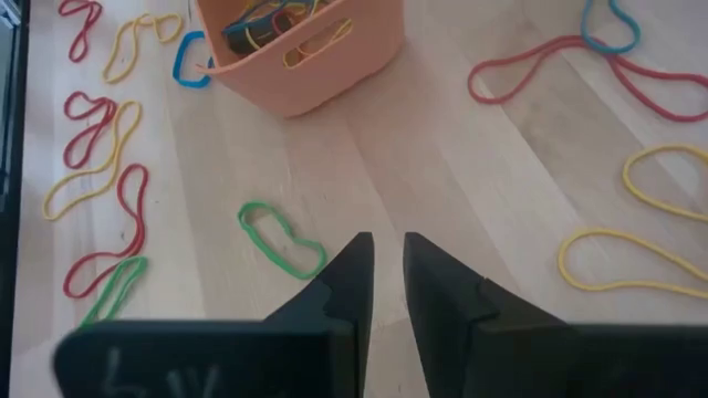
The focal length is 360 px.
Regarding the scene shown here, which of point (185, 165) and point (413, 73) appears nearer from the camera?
point (413, 73)

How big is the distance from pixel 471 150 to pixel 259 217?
0.15 meters

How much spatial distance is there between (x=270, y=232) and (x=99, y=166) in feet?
0.67

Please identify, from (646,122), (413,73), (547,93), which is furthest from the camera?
(413,73)

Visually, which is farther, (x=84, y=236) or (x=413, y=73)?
(x=84, y=236)

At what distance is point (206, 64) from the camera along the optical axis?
32.9 cm

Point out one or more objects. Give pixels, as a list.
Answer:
- loose green band (281, 238)

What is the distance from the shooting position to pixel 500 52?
238mm

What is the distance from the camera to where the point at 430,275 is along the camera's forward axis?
0.272ft

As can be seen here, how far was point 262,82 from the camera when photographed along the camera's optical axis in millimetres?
218

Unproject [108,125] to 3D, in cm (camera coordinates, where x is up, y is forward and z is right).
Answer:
(7.0, 34.7, -23.6)

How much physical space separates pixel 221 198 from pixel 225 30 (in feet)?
0.44

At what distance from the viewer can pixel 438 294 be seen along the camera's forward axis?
3.09 inches

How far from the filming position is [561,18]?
0.23 meters

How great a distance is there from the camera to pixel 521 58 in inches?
9.12

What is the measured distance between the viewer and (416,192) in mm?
224

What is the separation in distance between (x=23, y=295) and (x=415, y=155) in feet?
1.15

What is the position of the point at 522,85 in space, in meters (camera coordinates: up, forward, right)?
(0.070, 0.225, 0.107)
